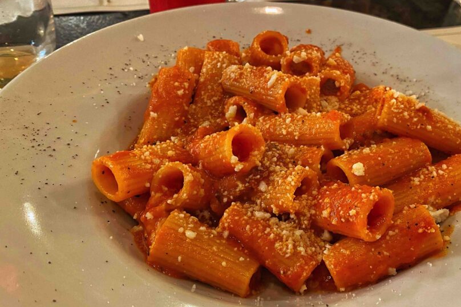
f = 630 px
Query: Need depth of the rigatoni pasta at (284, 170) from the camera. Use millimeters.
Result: About 259 millimeters.
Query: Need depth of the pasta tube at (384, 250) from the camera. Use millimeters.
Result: About 245 millimeters.
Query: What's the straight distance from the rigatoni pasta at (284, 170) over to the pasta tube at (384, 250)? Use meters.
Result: About 0.051 meters.
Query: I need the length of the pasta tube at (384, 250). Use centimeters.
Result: About 4.5 centimeters.
